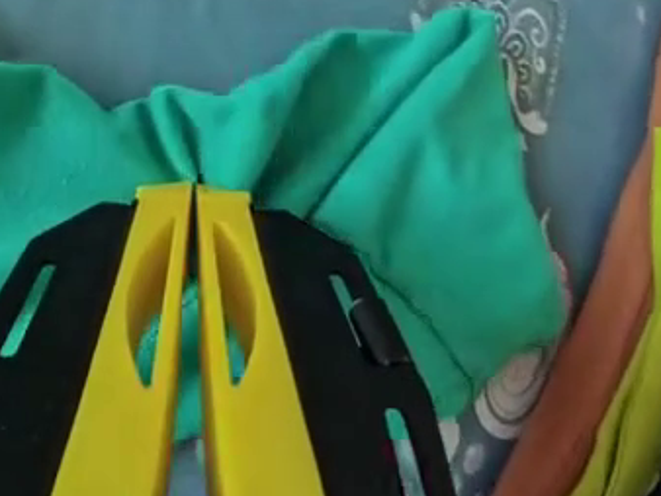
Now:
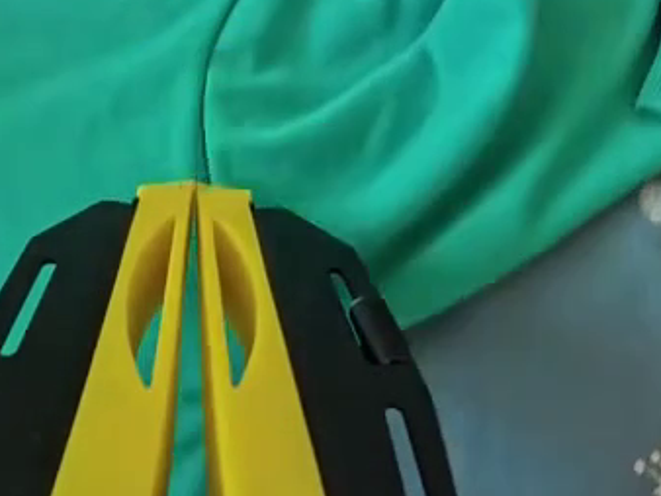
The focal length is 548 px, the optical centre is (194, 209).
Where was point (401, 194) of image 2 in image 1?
out of view
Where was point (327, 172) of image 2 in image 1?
out of view
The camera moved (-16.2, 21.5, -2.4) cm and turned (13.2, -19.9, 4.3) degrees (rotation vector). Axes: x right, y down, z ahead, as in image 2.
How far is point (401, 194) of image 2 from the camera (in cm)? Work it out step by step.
Match in image 1: out of view, so can't triangulate
Depth ≈ 28.2 cm
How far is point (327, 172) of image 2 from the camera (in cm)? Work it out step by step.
Match in image 1: out of view, so can't triangulate
Depth ≈ 30.2 cm
